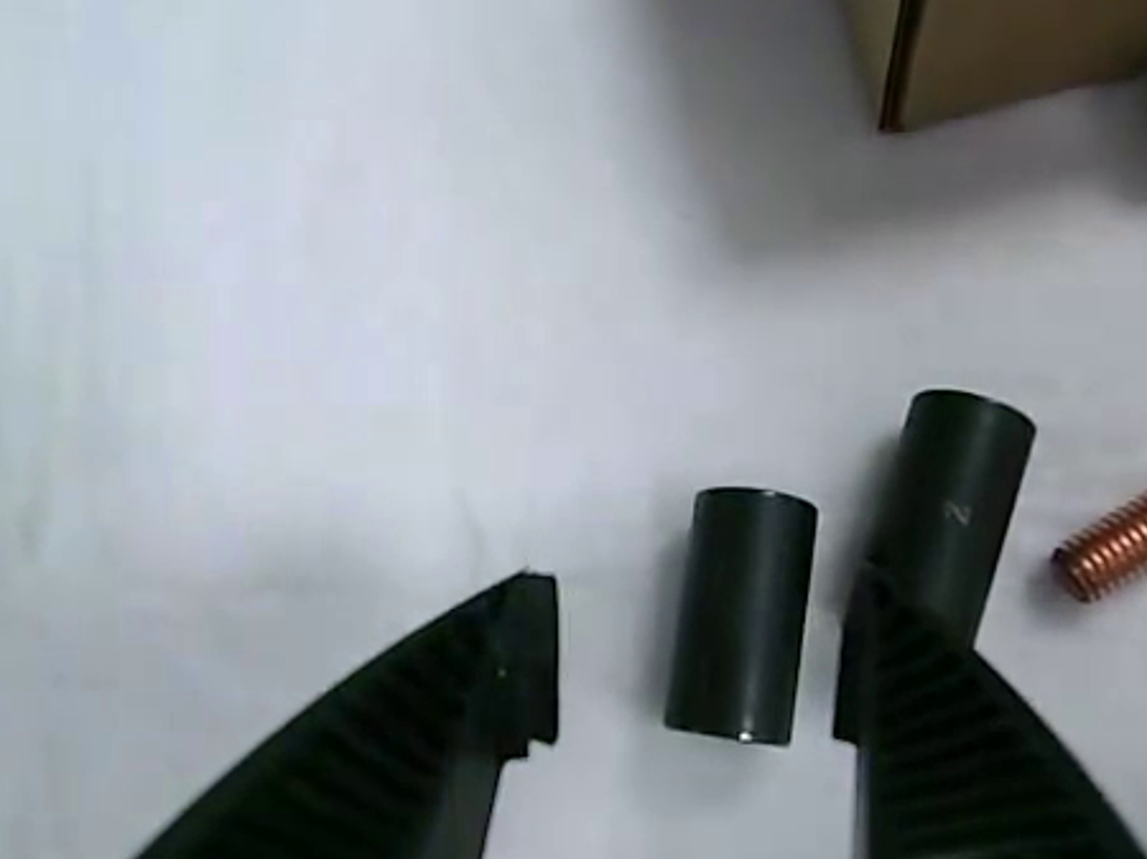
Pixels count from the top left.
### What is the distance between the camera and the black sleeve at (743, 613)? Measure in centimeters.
approximately 15.4 centimeters

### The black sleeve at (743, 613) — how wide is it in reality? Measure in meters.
approximately 0.016 meters

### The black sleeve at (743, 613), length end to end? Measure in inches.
approximately 1.3 inches

